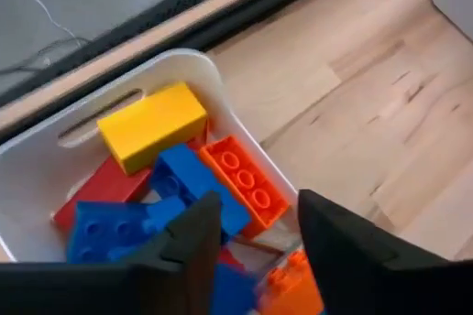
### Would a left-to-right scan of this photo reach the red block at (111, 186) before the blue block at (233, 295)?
yes

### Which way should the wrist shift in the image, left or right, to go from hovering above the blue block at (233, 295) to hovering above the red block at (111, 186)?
left

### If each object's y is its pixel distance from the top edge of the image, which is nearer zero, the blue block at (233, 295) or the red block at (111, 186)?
the red block

